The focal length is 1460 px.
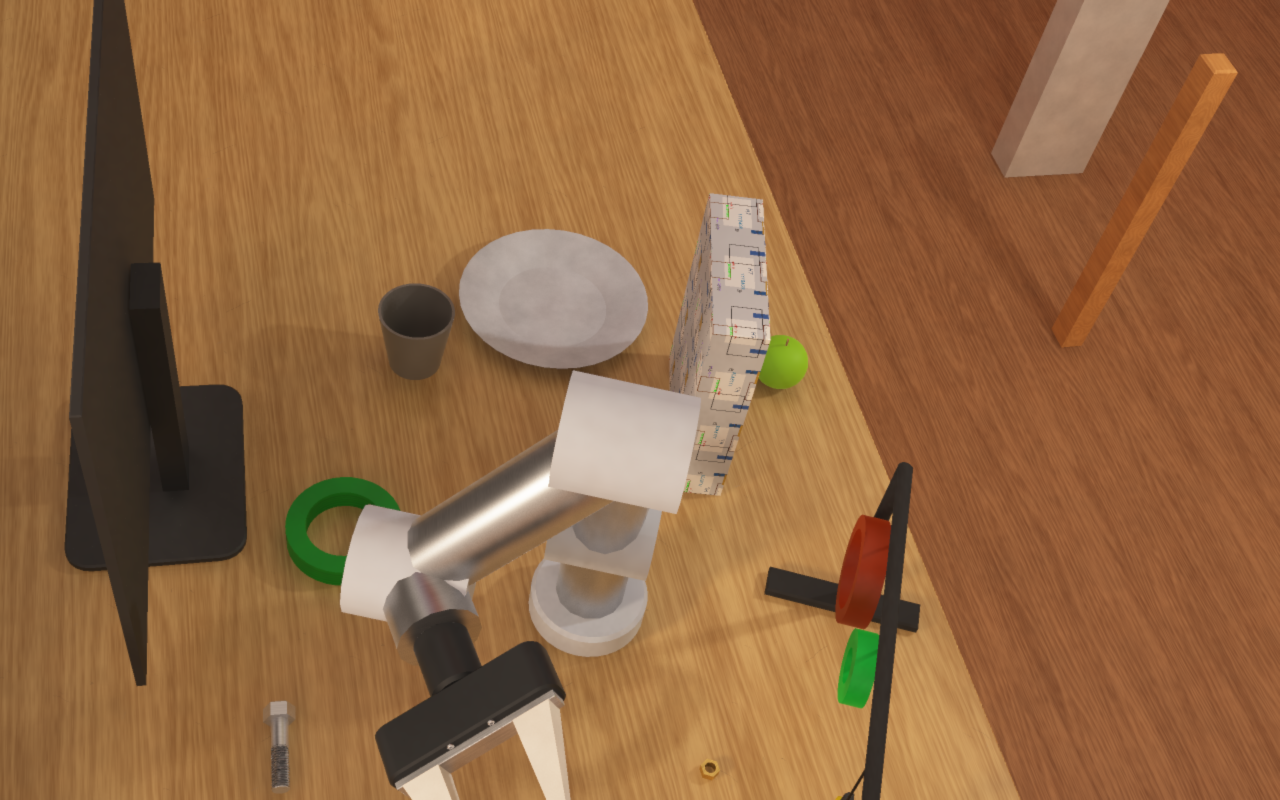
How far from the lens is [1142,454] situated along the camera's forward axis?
2598 millimetres

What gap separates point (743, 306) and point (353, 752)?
0.550 m

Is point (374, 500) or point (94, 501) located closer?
point (94, 501)

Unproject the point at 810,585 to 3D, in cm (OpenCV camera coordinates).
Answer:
(17.5, 19.1, 149.6)

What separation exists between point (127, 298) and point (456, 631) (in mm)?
429

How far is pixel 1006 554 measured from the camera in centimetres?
241.3

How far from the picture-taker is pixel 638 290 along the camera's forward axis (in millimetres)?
1716

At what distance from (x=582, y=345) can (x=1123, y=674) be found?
1154 millimetres

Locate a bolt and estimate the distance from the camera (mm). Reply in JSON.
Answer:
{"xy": [279, 742], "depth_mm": 1297}

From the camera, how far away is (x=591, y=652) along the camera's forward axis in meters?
1.409

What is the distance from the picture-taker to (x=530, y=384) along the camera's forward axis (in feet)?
5.334

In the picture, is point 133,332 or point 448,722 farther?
point 133,332

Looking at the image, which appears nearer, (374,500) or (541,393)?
(374,500)

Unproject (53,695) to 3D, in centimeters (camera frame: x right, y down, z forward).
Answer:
(-53.0, 26.7, 131.5)

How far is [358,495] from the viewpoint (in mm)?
1473

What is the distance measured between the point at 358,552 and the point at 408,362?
1.580ft

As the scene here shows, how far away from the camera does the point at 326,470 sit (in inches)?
59.57

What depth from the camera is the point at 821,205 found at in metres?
2.895
